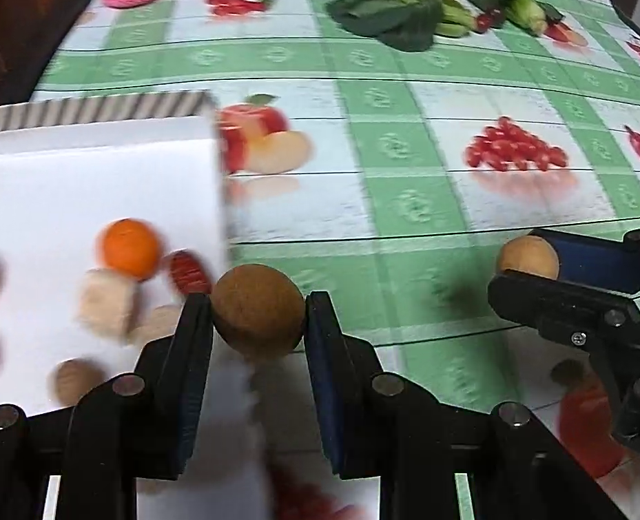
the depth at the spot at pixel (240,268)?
roughly 11.7 cm

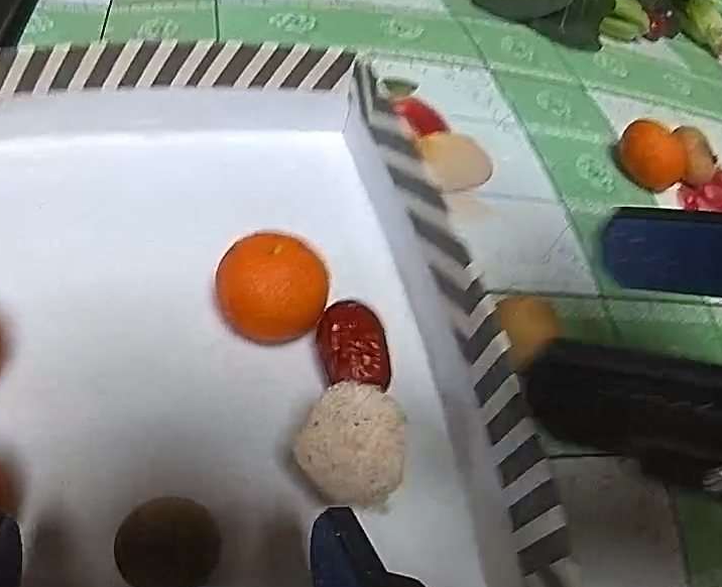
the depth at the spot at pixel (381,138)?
roughly 20.9 cm

